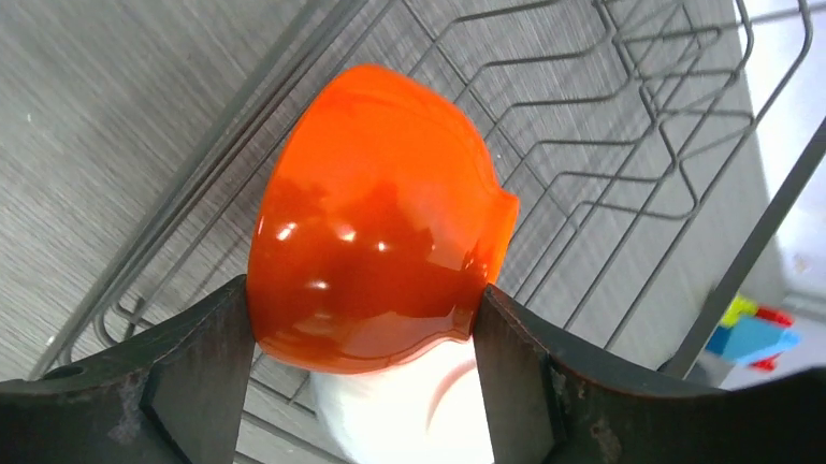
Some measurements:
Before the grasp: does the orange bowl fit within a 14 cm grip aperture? yes
